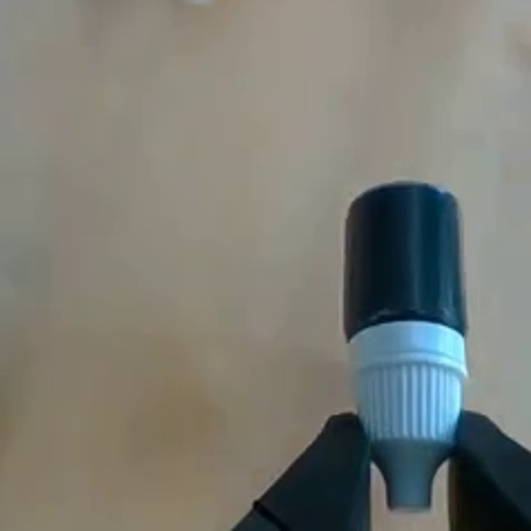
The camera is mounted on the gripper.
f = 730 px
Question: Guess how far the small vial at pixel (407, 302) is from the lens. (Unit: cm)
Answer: about 10.3 cm

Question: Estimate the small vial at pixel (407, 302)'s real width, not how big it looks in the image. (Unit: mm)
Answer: about 16 mm

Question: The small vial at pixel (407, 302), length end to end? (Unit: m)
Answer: about 0.048 m

